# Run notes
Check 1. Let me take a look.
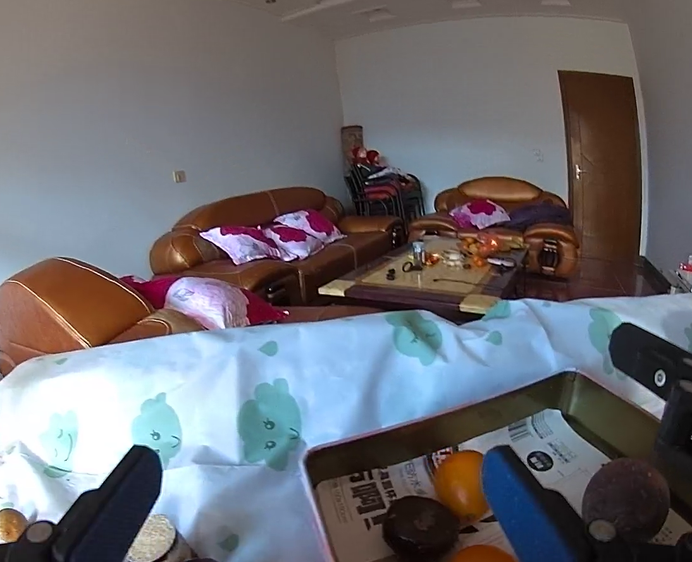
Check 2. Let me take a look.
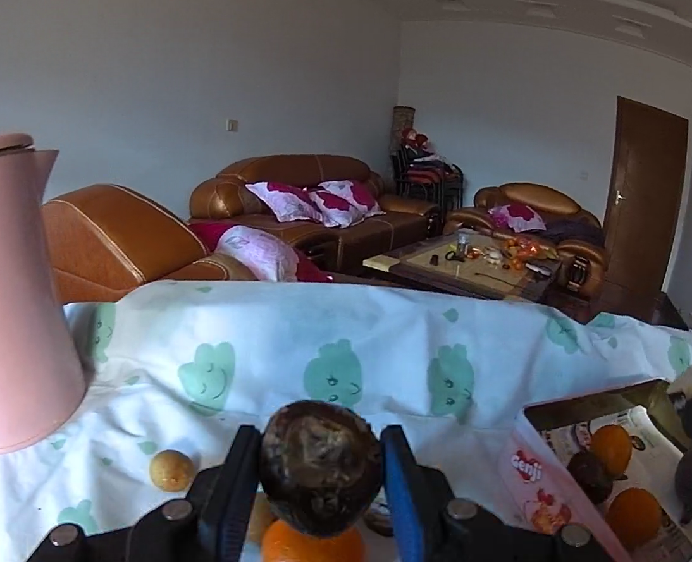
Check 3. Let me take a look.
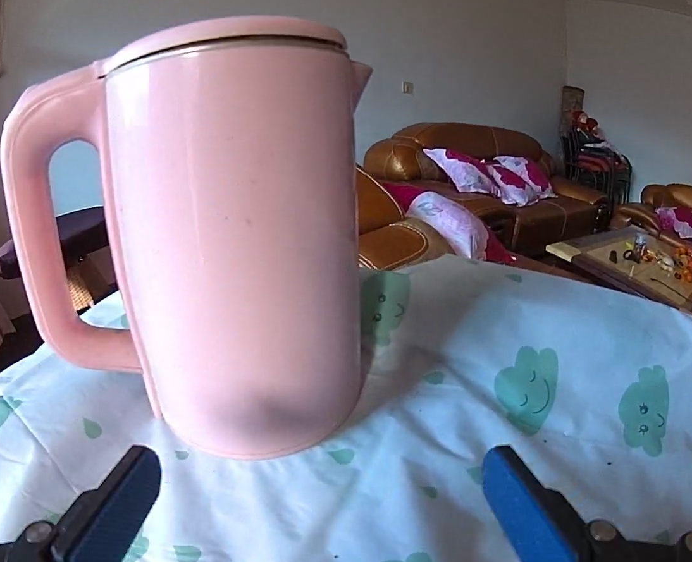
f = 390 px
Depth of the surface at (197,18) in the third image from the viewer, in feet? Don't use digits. five feet
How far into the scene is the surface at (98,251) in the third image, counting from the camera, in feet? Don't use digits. four feet
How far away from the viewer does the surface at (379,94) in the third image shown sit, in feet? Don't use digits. eight feet
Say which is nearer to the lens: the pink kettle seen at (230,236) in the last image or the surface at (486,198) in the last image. the pink kettle seen at (230,236) in the last image
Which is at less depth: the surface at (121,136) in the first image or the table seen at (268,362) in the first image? the table seen at (268,362) in the first image
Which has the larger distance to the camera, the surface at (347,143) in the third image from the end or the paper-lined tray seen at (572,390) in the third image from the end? the surface at (347,143) in the third image from the end
